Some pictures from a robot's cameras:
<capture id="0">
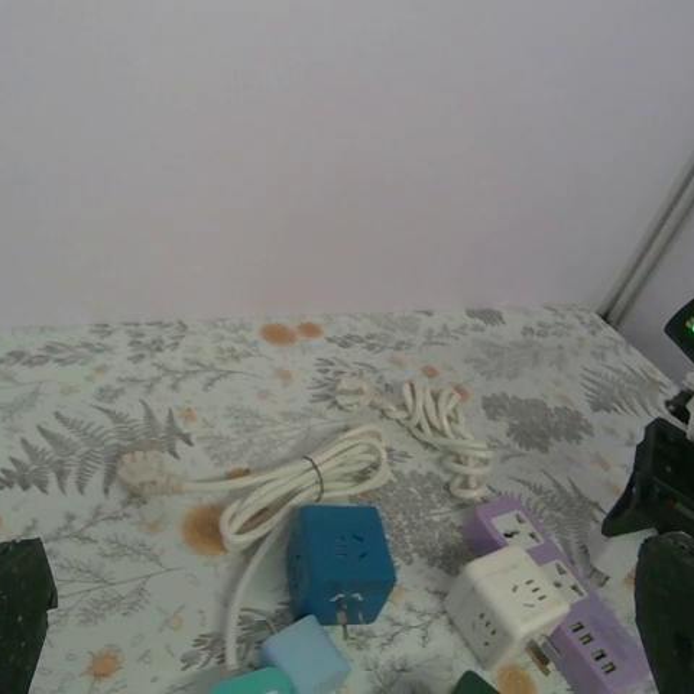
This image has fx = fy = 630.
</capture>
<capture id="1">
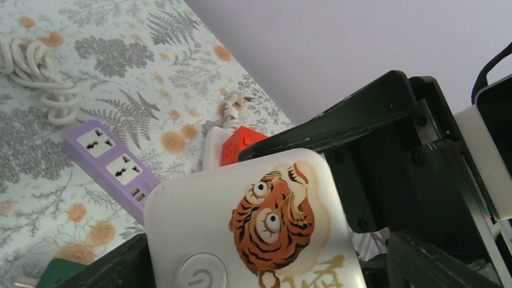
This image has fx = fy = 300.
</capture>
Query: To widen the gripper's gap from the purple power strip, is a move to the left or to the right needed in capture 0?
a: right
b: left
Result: b
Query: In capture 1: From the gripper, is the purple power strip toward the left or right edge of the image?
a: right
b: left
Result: b
